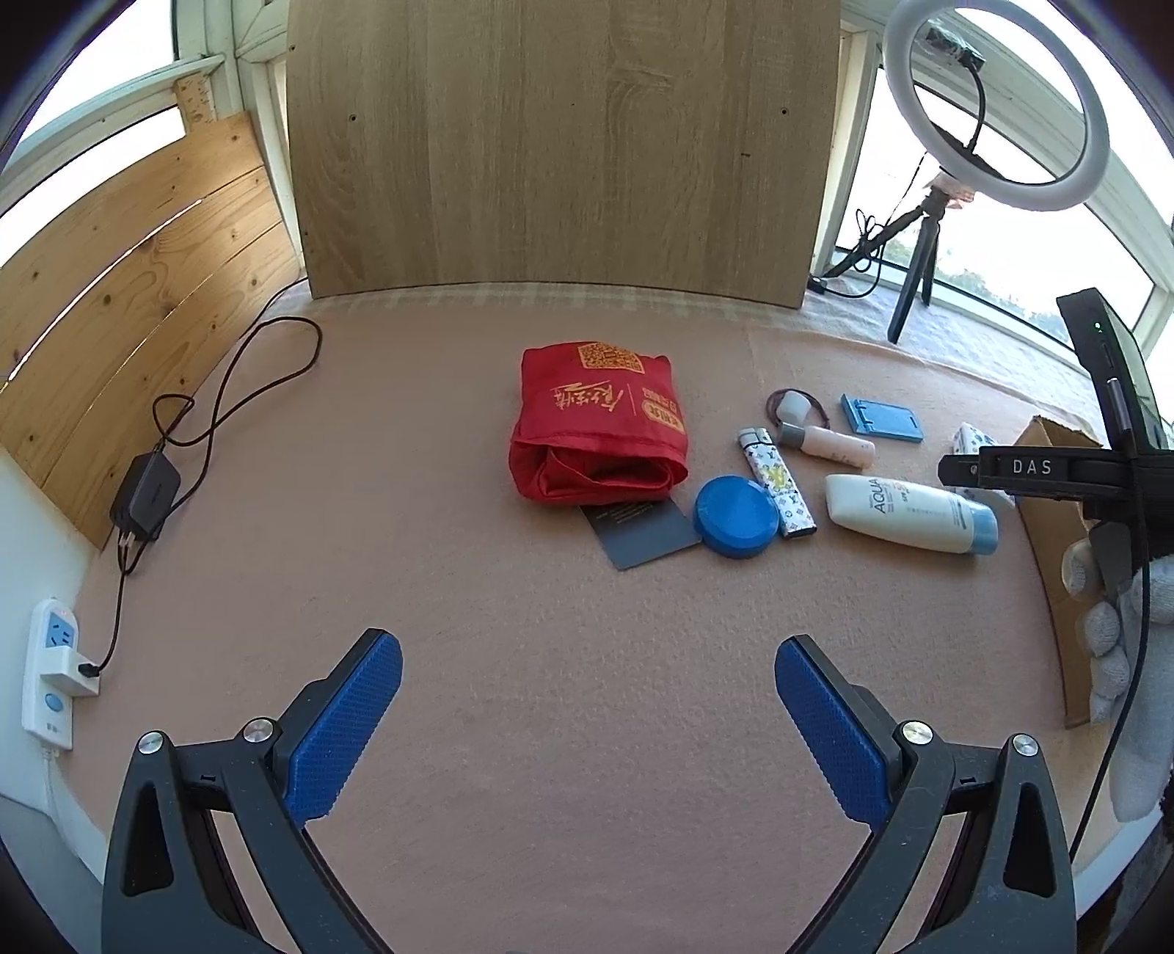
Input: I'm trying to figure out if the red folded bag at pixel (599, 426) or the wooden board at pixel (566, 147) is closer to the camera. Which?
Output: red folded bag
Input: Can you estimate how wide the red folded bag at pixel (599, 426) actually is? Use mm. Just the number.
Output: 98
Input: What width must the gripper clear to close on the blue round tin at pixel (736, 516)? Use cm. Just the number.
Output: 5.0
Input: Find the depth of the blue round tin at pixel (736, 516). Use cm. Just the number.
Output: 24.1
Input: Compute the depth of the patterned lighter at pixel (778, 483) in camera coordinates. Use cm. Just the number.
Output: 25.8
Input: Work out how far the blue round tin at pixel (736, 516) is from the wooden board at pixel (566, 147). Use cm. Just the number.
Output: 35.0
